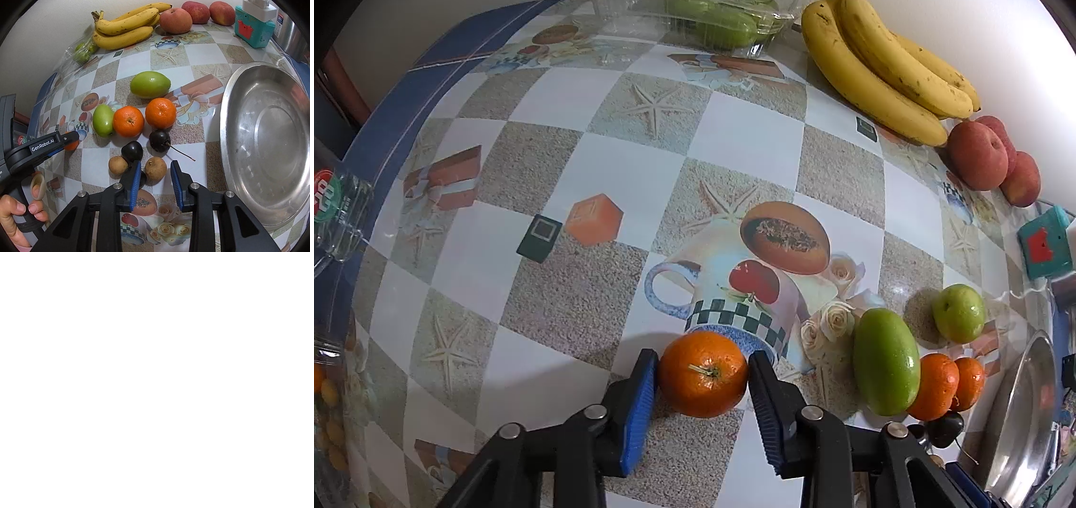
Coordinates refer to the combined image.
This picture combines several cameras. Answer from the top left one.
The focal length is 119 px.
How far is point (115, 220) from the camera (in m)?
0.044
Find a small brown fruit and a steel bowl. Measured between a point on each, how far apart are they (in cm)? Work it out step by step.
Small brown fruit: at (155, 168), depth ≈ 12.1 cm
Steel bowl: at (232, 136), depth ≈ 11.5 cm
Offset across the image ≈ 9.4 cm
Depth offset = 12.1 - 11.5 = 0.6 cm
Distance = √(offset across the image² + depth offset²) = √(9.4² + 0.6²) = 9.4 cm
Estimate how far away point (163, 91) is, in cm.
15.0
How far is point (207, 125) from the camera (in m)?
0.137
